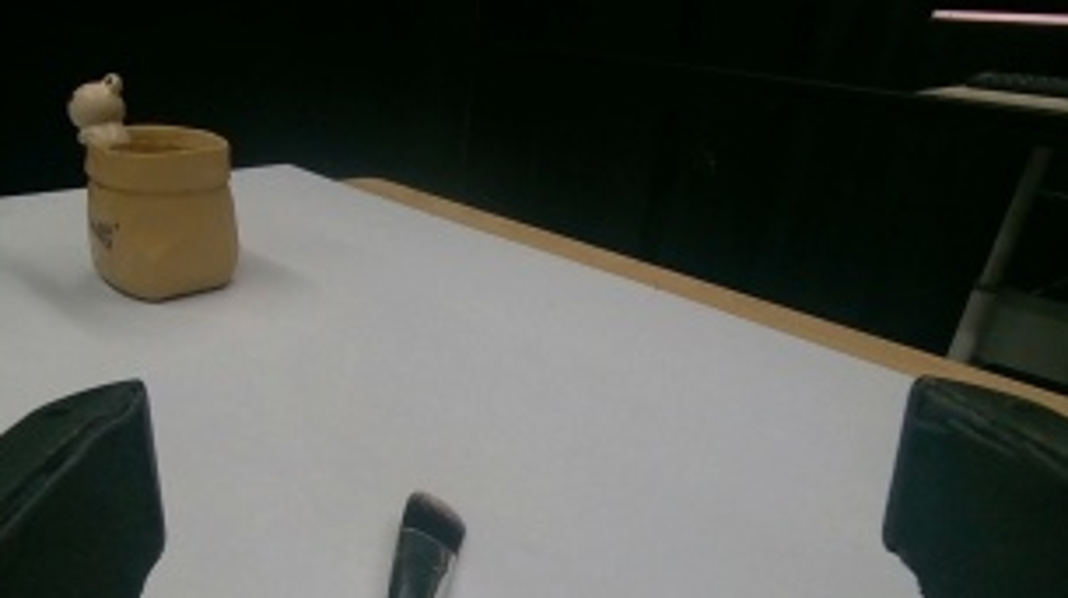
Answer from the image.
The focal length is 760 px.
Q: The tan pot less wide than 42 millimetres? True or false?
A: false
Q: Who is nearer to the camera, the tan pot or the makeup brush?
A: makeup brush
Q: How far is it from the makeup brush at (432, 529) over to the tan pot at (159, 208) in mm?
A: 238
